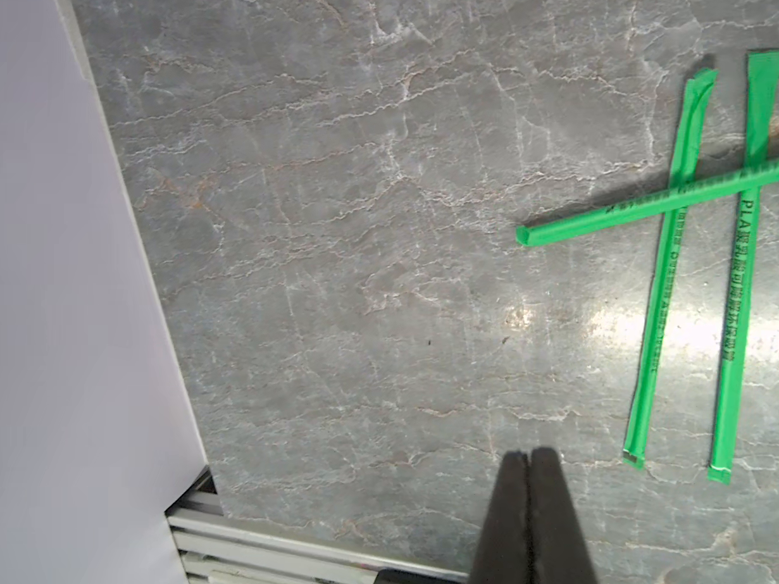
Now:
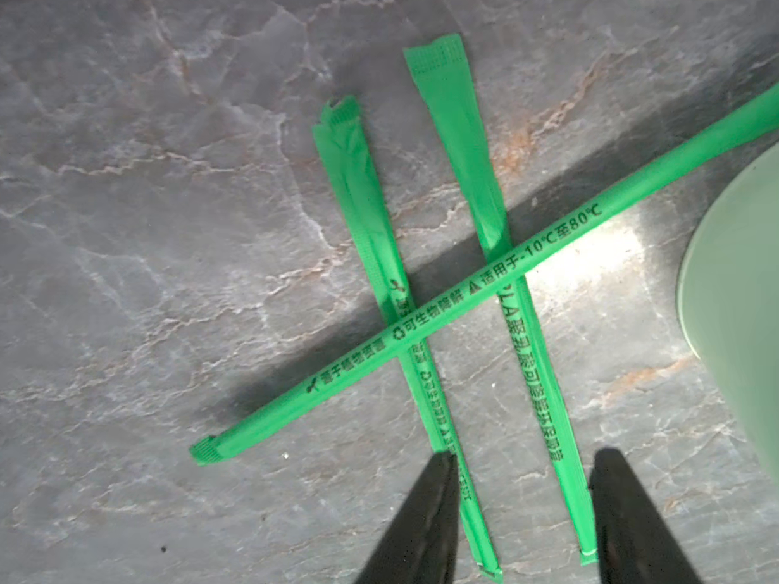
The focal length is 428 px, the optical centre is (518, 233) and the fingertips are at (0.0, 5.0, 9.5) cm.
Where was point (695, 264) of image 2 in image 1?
out of view
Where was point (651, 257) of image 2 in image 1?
out of view
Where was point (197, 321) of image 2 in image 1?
[553, 178]
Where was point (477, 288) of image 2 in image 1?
[736, 179]
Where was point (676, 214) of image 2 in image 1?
out of view
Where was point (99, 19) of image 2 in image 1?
[607, 5]
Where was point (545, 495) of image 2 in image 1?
[702, 399]
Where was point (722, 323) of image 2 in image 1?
out of view
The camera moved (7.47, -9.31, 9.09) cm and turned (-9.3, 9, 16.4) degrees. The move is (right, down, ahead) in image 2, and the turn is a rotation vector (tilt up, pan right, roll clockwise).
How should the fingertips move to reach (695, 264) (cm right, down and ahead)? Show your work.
Same point in image 1: out of view, so can't triangulate
Depth ≈ 13.8 cm
Right of the camera = (x − centre x) × depth / focal length = (695 − 518) × 13.8 / 428 = 5.7 cm
Down from the camera = (y − centre y) × depth / focal length = (264 − 233) × 13.8 / 428 = 1.0 cm
Offset = (right, down, depth) − fingertips = (5.7, 1.0, 13.8) − (0.0, 5.0, 9.5) = (5.7, -4.0, 4.3) cm
Between the fingers? no
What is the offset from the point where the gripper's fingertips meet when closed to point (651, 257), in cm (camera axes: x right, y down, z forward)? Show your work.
Same point in image 1: out of view, so can't triangulate
Depth ≈ 14.2 cm
Right of the camera = (x − centre x) × depth / focal length = (651 − 518) × 14.2 / 428 = 4.4 cm
Down from the camera = (y − centre y) × depth / focal length = (257 − 233) × 14.2 / 428 = 0.8 cm
Offset = (right, down, depth) − fingertips = (4.4, 0.8, 14.2) − (0.0, 5.0, 9.5) = (4.4, -4.2, 4.7) cm
Between the fingers? no
